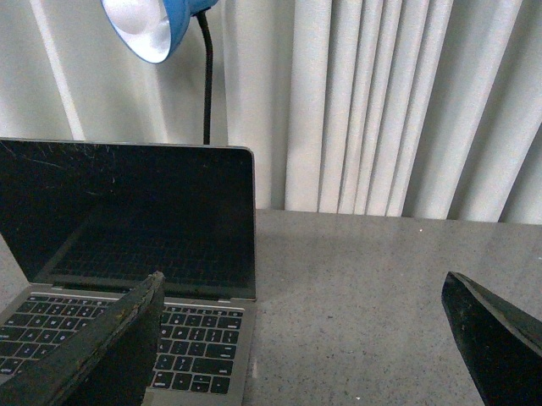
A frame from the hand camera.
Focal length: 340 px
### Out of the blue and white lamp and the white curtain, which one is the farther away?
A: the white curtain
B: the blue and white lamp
A

